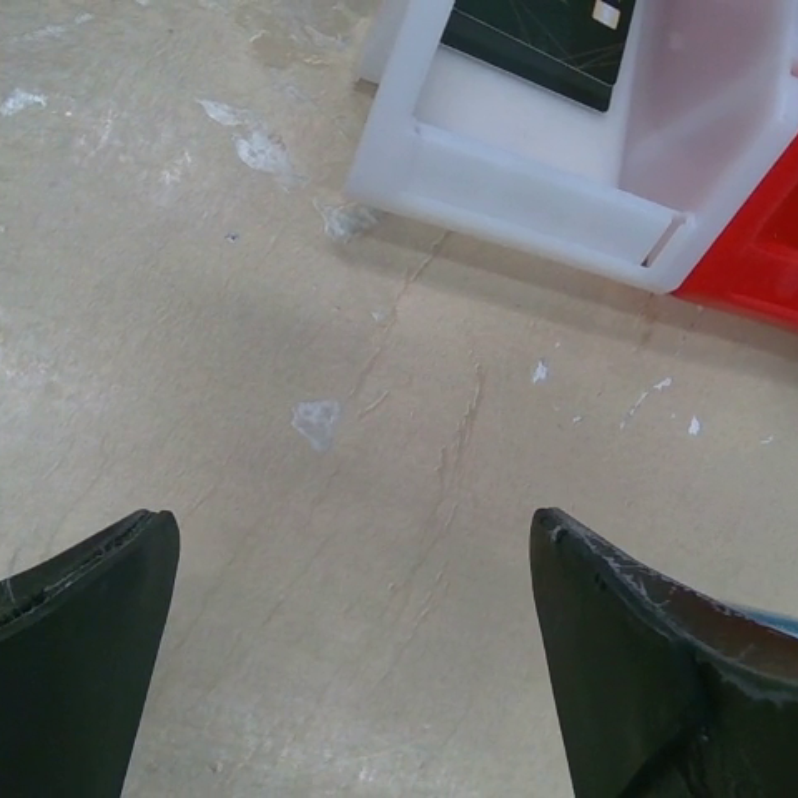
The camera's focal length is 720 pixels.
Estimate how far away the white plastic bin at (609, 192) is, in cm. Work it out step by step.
True span ~ 12.6 cm
Edge pixels: (359, 146), (785, 146)
Apparent span = 785 - 359 = 426 px
Depth = focal length * true span / apparent span = 720 * 12.6 / 426 = 21.3 cm
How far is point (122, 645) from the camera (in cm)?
11.7
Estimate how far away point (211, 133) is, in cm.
23.2
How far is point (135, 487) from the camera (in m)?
0.22
